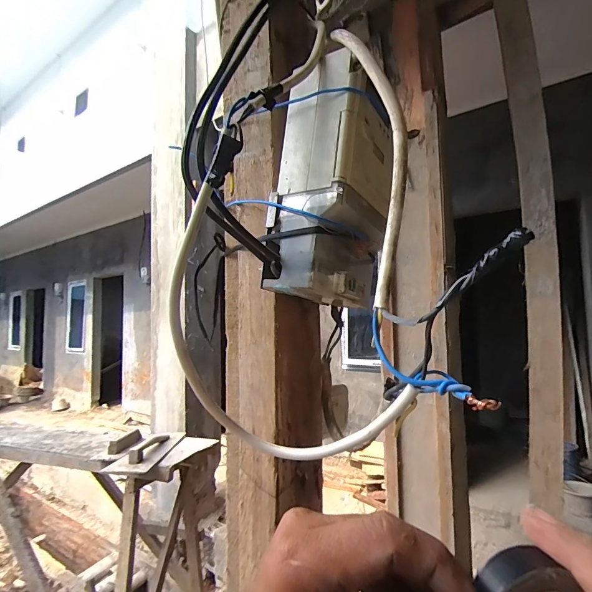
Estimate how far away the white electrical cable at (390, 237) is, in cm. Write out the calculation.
Opposite edges: (317, 21), (336, 455)
Actual size ~ 34.4 cm
Size in the image = sqrt((336 - 317)**2 + (455 - 21)**2) = 434 px
Focal length ~ 350 px
Distance from the camera = focal length * actual size / size in the image = 350 * 34.4 / 434 = 27.7 cm
